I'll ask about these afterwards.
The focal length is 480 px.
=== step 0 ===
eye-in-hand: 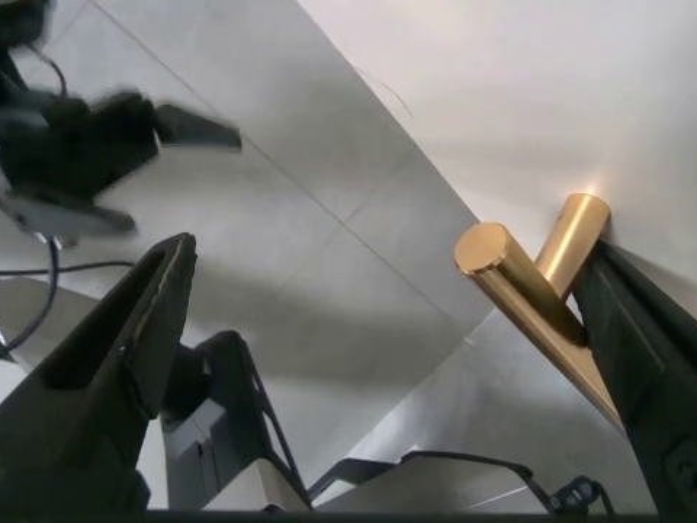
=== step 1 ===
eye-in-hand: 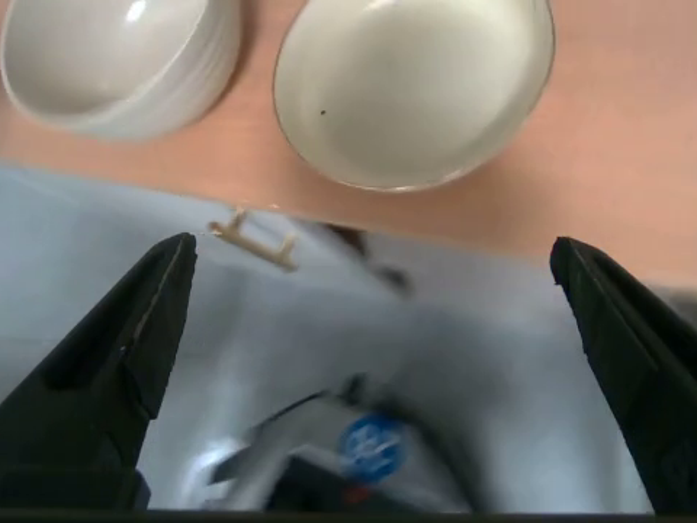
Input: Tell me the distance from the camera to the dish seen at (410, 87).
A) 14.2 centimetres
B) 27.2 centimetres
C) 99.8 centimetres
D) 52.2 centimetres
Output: B) 27.2 centimetres
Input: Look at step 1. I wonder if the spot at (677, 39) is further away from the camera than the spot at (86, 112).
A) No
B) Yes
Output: A) No
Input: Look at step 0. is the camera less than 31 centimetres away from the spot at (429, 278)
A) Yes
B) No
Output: B) No
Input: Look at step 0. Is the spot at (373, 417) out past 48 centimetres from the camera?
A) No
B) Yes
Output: B) Yes
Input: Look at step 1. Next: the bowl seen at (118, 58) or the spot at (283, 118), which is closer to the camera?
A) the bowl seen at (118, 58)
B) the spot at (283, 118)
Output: B) the spot at (283, 118)
